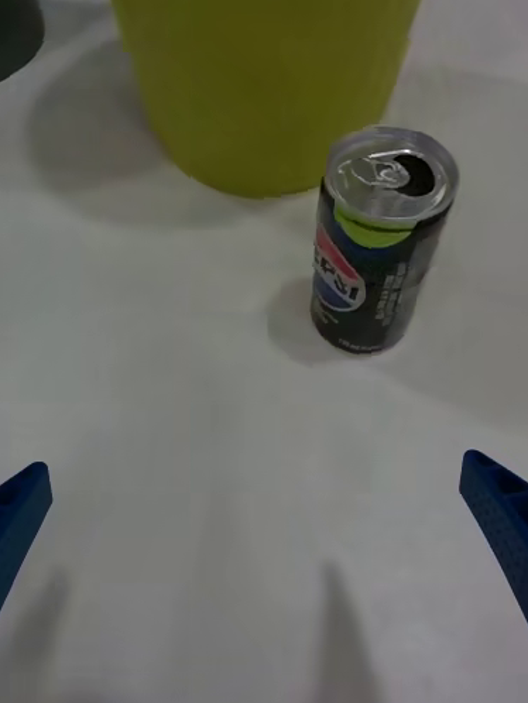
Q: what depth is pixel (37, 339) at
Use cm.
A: 29.5 cm
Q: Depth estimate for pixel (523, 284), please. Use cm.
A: 30.6 cm
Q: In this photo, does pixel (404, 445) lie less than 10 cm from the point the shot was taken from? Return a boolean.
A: false
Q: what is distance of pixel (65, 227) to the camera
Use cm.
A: 33.6 cm
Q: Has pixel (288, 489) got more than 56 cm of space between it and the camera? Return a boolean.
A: false
